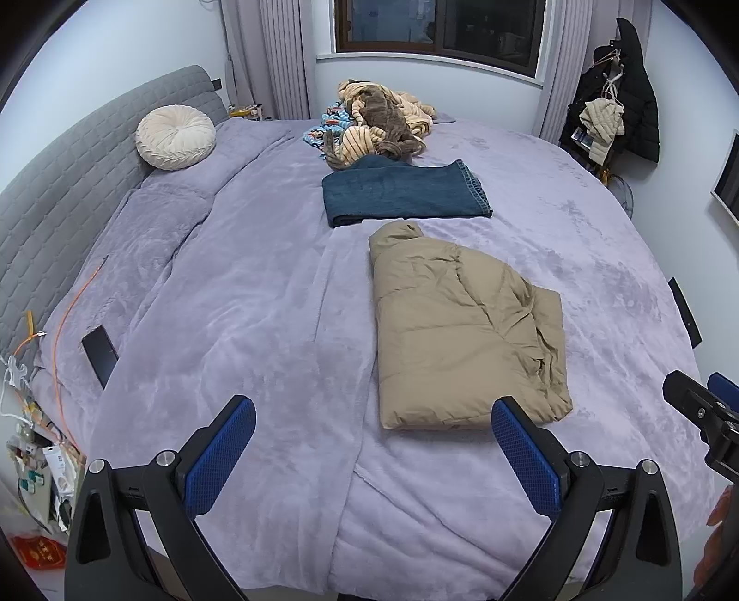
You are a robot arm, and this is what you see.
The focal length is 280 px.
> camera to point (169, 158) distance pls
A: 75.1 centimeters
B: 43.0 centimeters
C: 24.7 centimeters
A
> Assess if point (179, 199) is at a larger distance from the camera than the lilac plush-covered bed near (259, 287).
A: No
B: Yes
B
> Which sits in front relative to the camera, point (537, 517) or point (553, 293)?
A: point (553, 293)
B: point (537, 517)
B
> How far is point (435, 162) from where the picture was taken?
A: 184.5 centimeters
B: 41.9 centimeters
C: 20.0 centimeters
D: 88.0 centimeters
D
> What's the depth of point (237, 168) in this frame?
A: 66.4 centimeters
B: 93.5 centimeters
B
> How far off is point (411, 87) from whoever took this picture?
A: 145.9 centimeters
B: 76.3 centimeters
A
